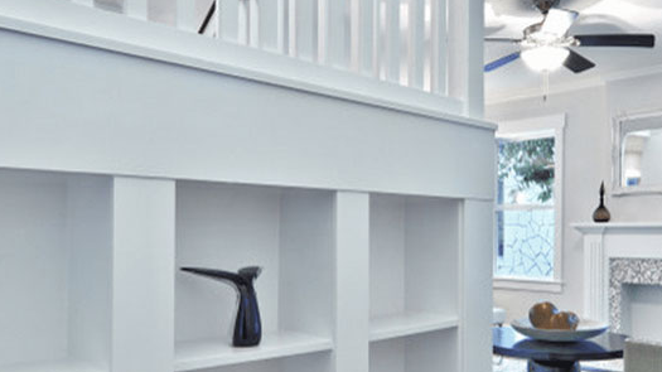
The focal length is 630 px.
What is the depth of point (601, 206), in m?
5.512
